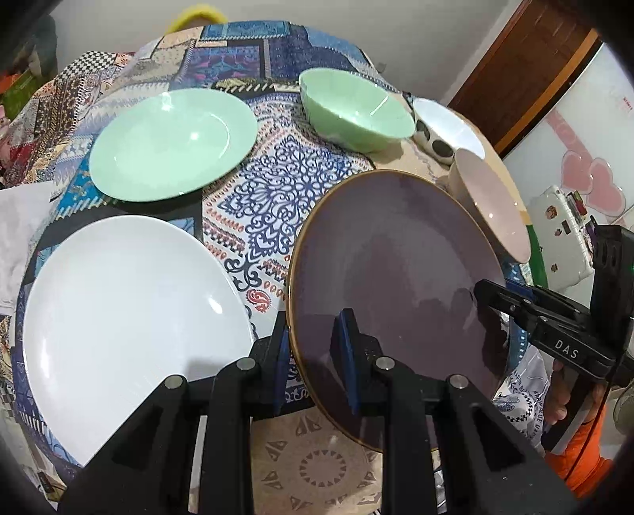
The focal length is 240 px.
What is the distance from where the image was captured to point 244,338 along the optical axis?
0.449 feet

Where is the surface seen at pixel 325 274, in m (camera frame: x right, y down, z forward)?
(0.004, 0.010, 0.131)

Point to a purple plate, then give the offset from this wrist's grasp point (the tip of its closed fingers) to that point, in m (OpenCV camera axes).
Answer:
[396,285], offset (0.052, -0.015, 0.023)

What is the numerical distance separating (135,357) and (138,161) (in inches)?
7.09

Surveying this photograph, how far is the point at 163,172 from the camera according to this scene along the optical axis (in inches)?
7.11

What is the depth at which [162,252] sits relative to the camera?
144 mm

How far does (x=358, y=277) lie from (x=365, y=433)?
8.8cm

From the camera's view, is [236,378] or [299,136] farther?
[299,136]

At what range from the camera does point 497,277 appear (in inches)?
6.92

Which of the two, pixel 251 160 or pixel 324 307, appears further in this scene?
pixel 251 160

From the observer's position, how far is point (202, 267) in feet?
0.48

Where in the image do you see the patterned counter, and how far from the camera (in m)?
(274, 190), 0.192 m

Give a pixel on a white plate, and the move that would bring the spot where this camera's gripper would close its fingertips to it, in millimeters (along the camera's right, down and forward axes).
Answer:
[127, 329], offset (-127, 14, -10)

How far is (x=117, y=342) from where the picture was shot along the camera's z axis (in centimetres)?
11.4

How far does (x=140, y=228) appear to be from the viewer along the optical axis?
141 mm

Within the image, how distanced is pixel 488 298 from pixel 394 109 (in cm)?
25.3

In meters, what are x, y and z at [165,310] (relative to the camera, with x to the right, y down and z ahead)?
(-0.100, 0.036, 0.134)

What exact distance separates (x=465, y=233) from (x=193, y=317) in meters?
0.22

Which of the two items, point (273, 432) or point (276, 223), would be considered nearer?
point (273, 432)

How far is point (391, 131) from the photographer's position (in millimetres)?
258
